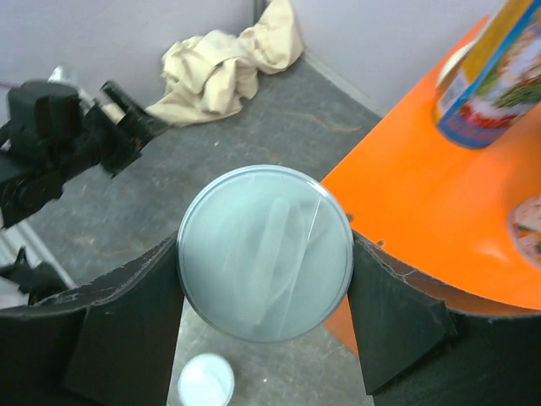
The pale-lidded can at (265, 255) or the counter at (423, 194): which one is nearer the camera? pale-lidded can
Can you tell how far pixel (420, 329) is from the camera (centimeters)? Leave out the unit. 7.5
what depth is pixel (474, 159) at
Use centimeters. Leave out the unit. 30.1
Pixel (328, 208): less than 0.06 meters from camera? nope
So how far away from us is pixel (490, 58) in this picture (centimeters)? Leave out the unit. 24.3
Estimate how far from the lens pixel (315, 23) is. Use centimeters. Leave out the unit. 76.2
